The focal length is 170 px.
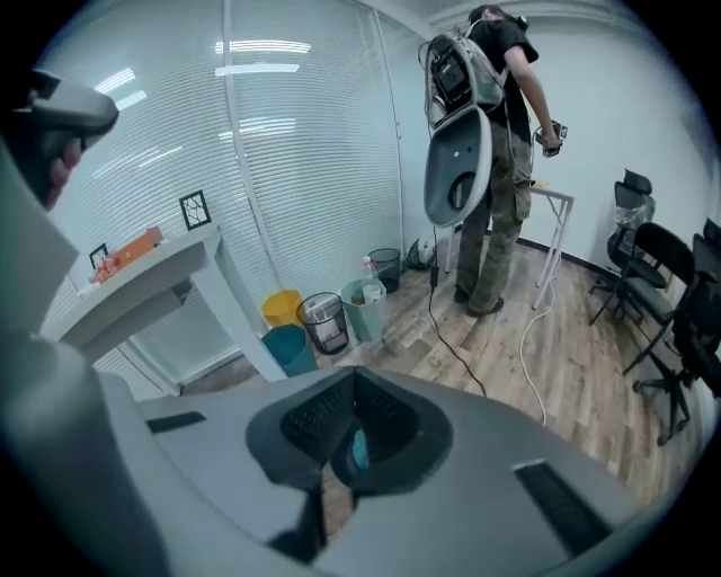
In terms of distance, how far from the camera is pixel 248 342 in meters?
0.350

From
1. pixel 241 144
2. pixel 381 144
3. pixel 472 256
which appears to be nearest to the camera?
pixel 241 144

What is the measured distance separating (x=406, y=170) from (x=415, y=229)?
1.741 feet

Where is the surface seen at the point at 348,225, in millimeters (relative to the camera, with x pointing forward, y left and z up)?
(1078, 66, 378)

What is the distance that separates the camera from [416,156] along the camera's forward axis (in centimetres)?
120.4

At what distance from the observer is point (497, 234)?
63.6cm

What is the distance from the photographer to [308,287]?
1.050 m

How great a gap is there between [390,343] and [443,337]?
0.937 feet

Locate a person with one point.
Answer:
(496,135)

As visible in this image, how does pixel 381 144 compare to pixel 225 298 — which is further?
pixel 381 144

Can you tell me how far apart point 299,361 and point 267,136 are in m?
0.999

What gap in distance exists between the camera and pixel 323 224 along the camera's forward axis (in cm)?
97.0

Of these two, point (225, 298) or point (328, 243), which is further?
point (328, 243)

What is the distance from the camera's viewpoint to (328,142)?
78.7cm

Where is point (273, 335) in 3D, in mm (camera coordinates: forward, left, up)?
(656, 359, -216)

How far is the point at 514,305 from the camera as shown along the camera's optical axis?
2.949 ft

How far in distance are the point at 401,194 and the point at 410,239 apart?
0.427 m

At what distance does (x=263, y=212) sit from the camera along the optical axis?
740 millimetres
